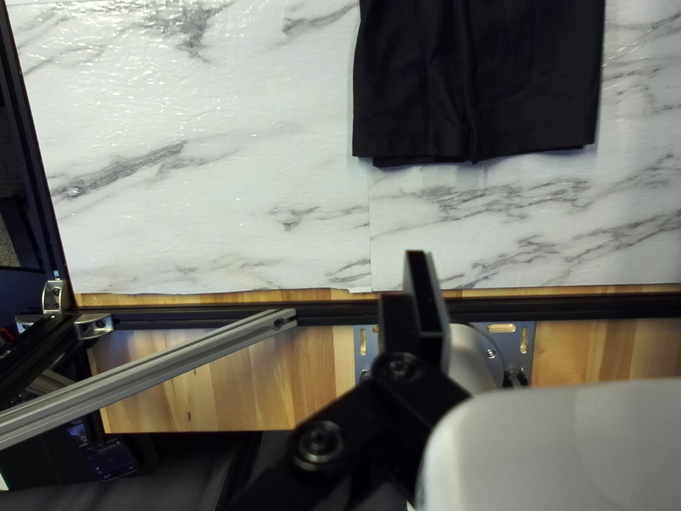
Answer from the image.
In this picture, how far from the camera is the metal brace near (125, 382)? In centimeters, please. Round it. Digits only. 45
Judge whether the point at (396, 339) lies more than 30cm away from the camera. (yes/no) no
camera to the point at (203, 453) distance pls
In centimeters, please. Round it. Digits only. 106
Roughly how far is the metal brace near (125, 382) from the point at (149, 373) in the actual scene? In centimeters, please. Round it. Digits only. 2
